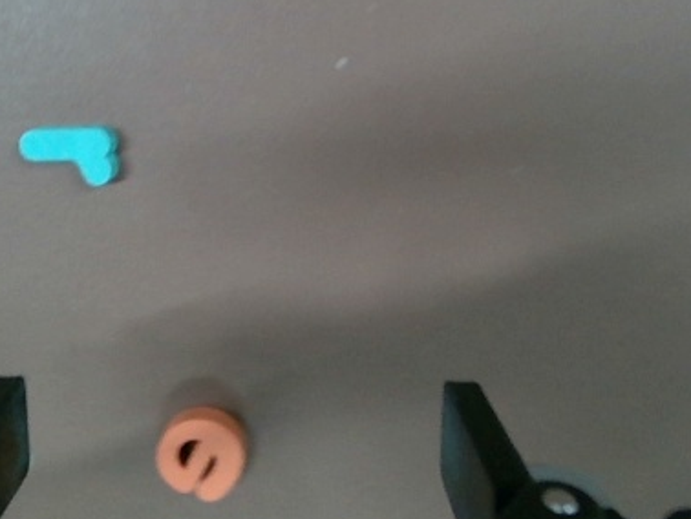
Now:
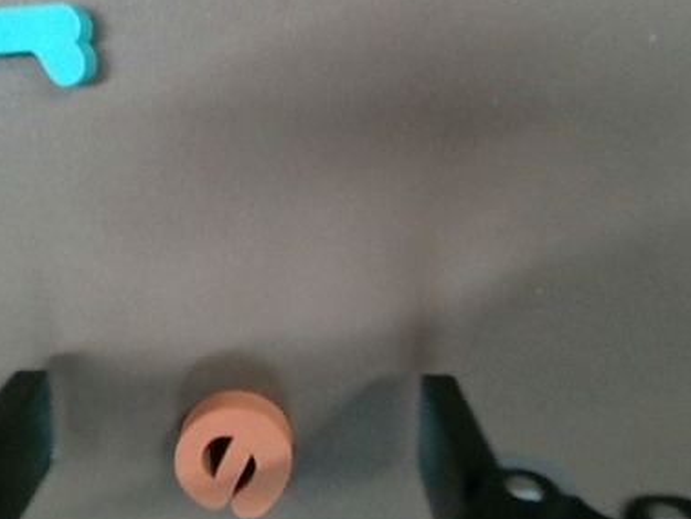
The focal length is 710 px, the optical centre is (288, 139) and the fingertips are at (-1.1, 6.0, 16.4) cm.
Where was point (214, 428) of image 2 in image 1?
[187, 434]
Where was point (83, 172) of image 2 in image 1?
[104, 244]
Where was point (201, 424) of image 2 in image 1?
[178, 430]
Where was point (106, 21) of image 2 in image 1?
[128, 137]
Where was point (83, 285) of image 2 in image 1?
[96, 322]
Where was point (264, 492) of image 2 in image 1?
[221, 482]
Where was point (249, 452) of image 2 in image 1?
[211, 453]
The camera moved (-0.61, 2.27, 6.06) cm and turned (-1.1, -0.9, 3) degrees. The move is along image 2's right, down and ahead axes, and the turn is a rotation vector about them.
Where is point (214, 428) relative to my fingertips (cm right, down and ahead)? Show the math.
Same point in image 1: (187, 434)
Lens distortion: small
Corrected for the turn = (187, 434) rotated by (1.1, 0.9, -3) degrees = (214, 422)
Disparity in y = 422 − 428 = -6 px, too small to triangulate
Estimated depth ≈ 15.2 cm
Right of the camera = (x − centre x) × depth / focal length = (214 − 288) × 15.2 / 710 = -1.6 cm
Down from the camera = (y − centre y) × depth / focal length = (428 − 139) × 15.2 / 710 = 6.2 cm
Offset = (right, down, depth) − fingertips = (-1.6, 6.2, 15.2) − (-1.1, 6.0, 16.4) = (-0.5, 0.2, -1.2) cm
Would closing now pinch that exact spot? yes
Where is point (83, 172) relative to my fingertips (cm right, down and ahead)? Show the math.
Same point in image 1: (104, 244)
Lens distortion: small
Corrected for the turn = (104, 244) rotated by (1.1, 0.9, -3) degrees = (122, 239)
Disparity in y = 239 − 172 = 67 px
Pixels from centre = 239 − 139 = 100 px
Depth = (focal length × move down − pixels from centre × move ahead) / disparity = (710 × 2.27 − 100 × 6.06) / 67 = (1611.7 − 606) / 67 = 1005.7 / 67 = 15.0 cm
Right of the camera = (x − centre x) × depth / focal length = (83 − 288) × 15.0 / 710 = -4.3 cm
Down from the camera = (y − centre y) × depth / focal length = (172 − 139) × 15.0 / 710 = 0.7 cm
Offset = (right, down, depth) − fingertips = (-4.3, 0.7, 15.0) − (-1.1, 6.0, 16.4) = (-3.2, -5.3, -1.4) cm
Would closing now pinch that exact spot? no
